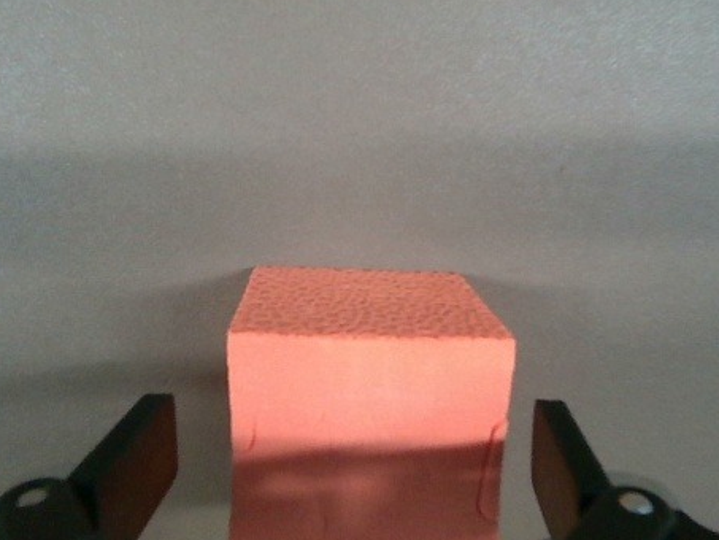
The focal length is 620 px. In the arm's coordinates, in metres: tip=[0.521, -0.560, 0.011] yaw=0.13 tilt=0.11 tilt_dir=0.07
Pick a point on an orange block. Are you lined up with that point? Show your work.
Orange block: pixel (370, 404)
Where the gripper would land: (355, 434)
Error right in the picture ≈ 0.001 m
Error up in the picture ≈ 0.028 m
Picture right, in the arm's axes = (cos(yaw), sin(yaw)) = (cos(0.13), sin(0.13)) = (0.992, 0.130)
Picture up, in the arm's axes = (-sin(yaw), cos(yaw)) = (-0.130, 0.992)
Move = error right × picture right + error up × picture up = 0.001 × (0.992, 0.130) + 0.028 × (-0.130, 0.992) = (-0.003, 0.028) m
Goal = tip + move = (0.521, -0.560) + (-0.003, 0.028) = (0.518, -0.532) m
Distance to move = √((-0.003)² + 0.028²) = 0.028 m
Lined up (within 0.02 m)? 0.028 ≥ 0.02, so no
